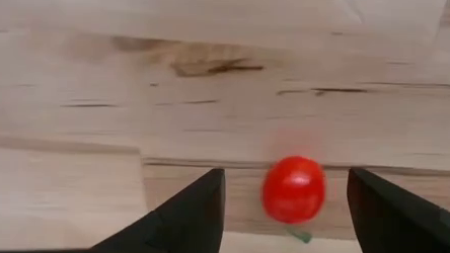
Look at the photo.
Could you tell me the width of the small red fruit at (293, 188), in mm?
about 25mm
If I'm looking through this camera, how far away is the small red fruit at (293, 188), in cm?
about 11.9cm
